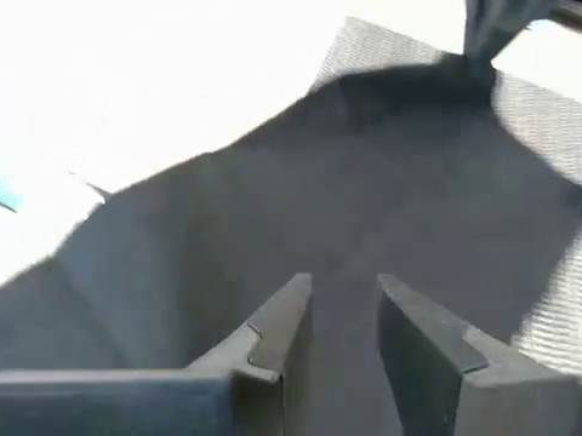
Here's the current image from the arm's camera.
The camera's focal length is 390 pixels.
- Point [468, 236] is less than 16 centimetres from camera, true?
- No
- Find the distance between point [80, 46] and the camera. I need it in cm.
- 32.2 centimetres
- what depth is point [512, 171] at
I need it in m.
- 0.322 metres
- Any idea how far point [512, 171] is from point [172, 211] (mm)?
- 273 millimetres
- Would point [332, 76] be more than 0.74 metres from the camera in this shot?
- No
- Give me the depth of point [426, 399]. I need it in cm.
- 7.1 centimetres
